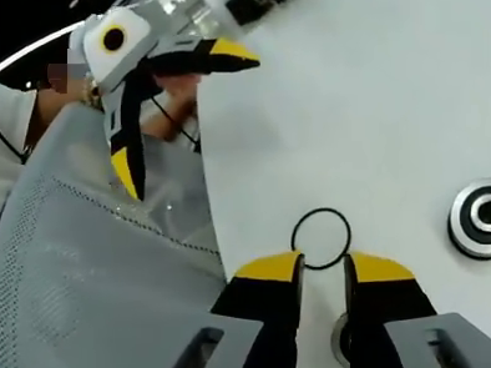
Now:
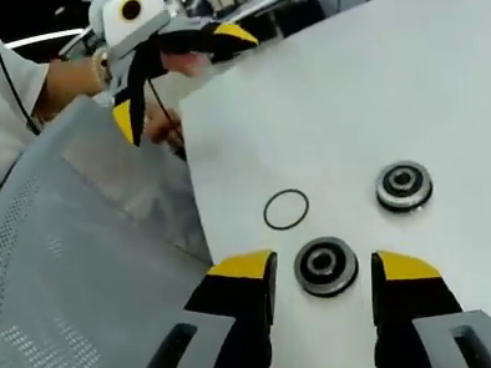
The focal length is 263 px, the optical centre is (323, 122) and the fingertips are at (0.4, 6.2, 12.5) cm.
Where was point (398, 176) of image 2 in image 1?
[484, 204]
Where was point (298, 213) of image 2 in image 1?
[339, 245]
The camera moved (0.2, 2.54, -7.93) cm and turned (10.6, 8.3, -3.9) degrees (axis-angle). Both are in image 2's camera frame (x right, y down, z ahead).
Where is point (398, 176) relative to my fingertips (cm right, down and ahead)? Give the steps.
Match in image 1: (484, 204)
Lens distortion: too large to triangulate
Estimated depth ≈ 19.1 cm
Right of the camera ≈ 5.6 cm
Down from the camera ≈ 4.1 cm
From the fingertips = (right, down, depth) - fingertips = (5.6, 4.1, 19.1) - (0.4, 6.2, 12.5) = (5.2, -2.1, 6.6) cm
Between the fingers? no
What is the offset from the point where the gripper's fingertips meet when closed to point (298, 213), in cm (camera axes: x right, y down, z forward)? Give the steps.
Match in image 1: (339, 245)
Lens distortion: noticeable, but triangulation still works here
Corrected for the turn = (339, 245) rotated by (-10.6, -8.3, 3.9) degrees = (289, 311)
Parallax in y = 311 - 213 = 98 px
Pixels from centre = 311 - 122 = 189 px
Depth = (focal length × move down - pixels from centre × move ahead) / parallax = (263 × 2.54 - 189 × (-7.93)) / 98 = (668.02 - (-1498.77)) / 98 = 2166.79 / 98 = 22.1 cm
Right of the camera ≈ -2.2 cm
Down from the camera ≈ 8.0 cm
From the fingertips = (right, down, depth) - fingertips = (-2.2, 8.0, 22.1) - (0.4, 6.2, 12.5) = (-2.6, 1.8, 9.6) cm
Between the fingers? no
